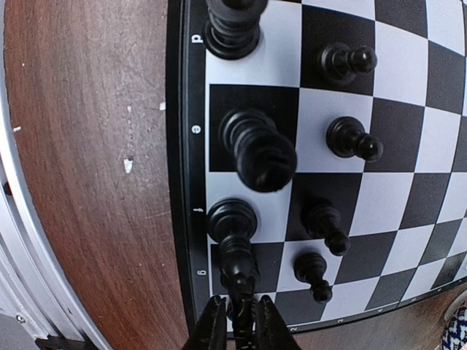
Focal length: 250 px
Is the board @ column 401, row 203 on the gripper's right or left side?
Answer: right
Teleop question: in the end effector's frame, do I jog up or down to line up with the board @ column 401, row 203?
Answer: up
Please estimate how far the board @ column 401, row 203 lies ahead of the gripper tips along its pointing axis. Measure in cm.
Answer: 2.5 centimeters
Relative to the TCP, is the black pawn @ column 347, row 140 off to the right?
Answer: yes
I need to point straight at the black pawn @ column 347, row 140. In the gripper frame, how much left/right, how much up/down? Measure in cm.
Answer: right by 3.6 centimeters, up by 6.6 centimeters
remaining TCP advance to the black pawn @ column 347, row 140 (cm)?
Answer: 1.4 centimeters
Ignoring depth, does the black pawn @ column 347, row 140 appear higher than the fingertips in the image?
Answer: yes
